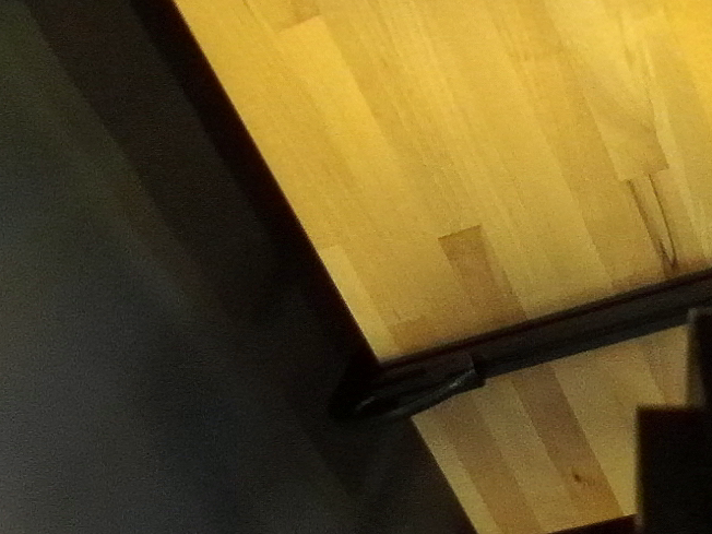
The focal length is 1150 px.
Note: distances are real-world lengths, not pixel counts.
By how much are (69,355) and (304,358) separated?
0.21m

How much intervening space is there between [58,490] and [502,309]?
0.879 ft

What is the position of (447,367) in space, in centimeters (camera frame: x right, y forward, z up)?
(5.4, 67.7, -5.9)

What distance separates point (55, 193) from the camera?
29.73 inches

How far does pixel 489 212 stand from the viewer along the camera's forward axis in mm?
645

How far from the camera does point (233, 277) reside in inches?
33.94

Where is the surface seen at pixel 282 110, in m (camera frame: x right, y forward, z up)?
(-0.038, 0.656, 0.086)

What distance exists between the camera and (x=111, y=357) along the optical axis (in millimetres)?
754

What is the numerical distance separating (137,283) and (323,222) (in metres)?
0.16

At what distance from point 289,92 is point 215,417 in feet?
0.86

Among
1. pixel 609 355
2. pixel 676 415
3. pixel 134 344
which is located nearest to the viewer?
pixel 676 415

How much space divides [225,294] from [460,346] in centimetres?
22.4

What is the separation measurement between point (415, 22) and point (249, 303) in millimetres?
325

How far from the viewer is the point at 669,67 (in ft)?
1.86

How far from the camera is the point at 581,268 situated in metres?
0.64

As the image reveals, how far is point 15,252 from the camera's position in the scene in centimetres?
71.9

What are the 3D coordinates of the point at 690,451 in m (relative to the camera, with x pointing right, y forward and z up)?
(0.037, 0.122, -0.021)

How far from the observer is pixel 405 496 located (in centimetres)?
95.8

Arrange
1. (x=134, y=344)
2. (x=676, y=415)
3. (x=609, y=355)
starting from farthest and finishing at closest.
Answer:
(x=134, y=344)
(x=609, y=355)
(x=676, y=415)

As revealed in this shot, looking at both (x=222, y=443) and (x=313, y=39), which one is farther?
(x=222, y=443)

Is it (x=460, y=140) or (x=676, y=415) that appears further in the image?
(x=460, y=140)

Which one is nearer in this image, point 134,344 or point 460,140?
point 460,140

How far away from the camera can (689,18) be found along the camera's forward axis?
0.55 m
